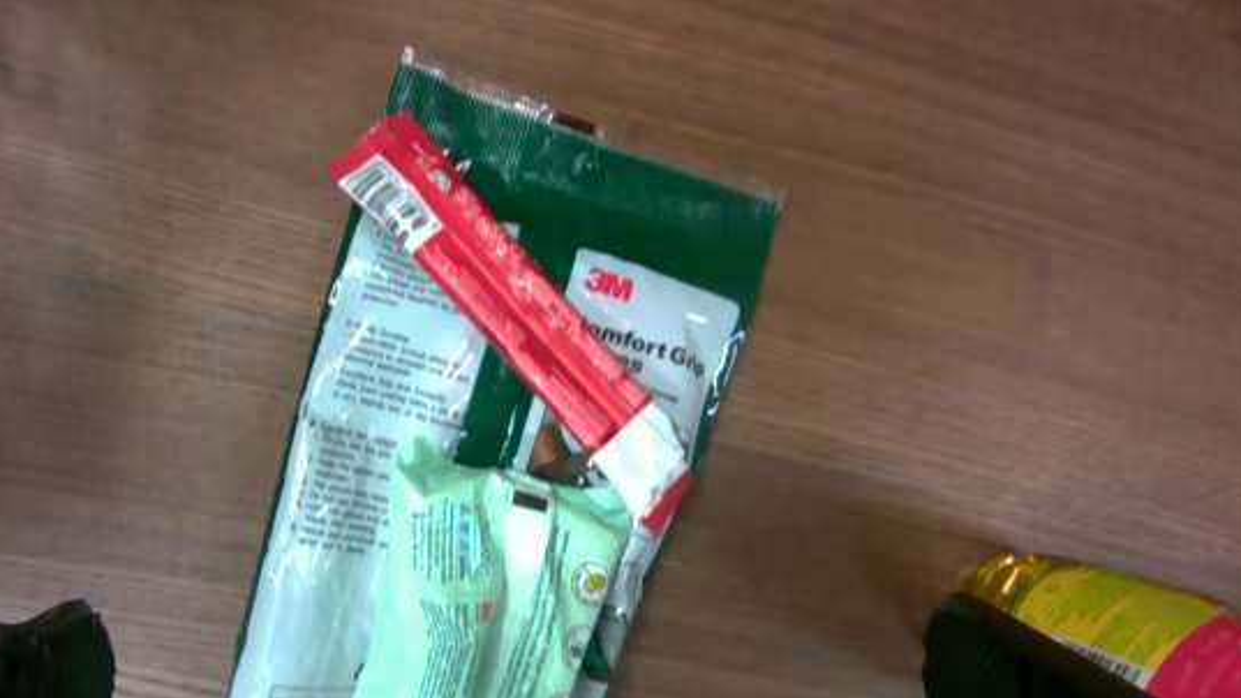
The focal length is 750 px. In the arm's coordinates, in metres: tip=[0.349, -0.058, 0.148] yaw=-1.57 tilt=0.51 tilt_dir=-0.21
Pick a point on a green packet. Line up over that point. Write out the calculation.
Green packet: at (504, 539)
Spot straight below the gripper: (483, 511)
Gap right in the image ≈ 0.006 m
Gap up in the image ≈ -0.008 m
Image right, in the arm's axes = (cos(yaw), sin(yaw)) = (cos(-1.57), sin(-1.57)) = (0.001, -1.000)
Image up, in the arm's axes = (-sin(yaw), cos(yaw)) = (1.000, 0.001)
Move = gap right × image right + gap up × image up = 0.006 × (0.001, -1.000) + (-0.008) × (1.000, 0.001) = (-0.008, -0.006) m
Goal = tip + move = (0.349, -0.058) + (-0.008, -0.006) = (0.341, -0.064) m
Length of the move = √((-0.008)² + (-0.006)²) = 0.010 m
Lined up before moving (within 0.02 m)? 0.010 < 0.02, so yes
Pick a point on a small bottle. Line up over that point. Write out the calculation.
Small bottle: at (1168, 639)
Spot straight below the gripper: (483, 511)
Gap right in the image ≈ 0.196 m
Gap up in the image ≈ -0.035 m
Image right, in the arm's axes = (cos(yaw), sin(yaw)) = (cos(-1.57), sin(-1.57)) = (0.001, -1.000)
Image up, in the arm's axes = (-sin(yaw), cos(yaw)) = (1.000, 0.001)
Move = gap right × image right + gap up × image up = 0.196 × (0.001, -1.000) + (-0.035) × (1.000, 0.001) = (-0.035, -0.196) m
Goal = tip + move = (0.349, -0.058) + (-0.035, -0.196) = (0.314, -0.254) m
Length of the move = √((-0.035)² + (-0.196)²) = 0.199 m
Lined up before moving (within 0.02 m)? 0.199 ≥ 0.02, so no
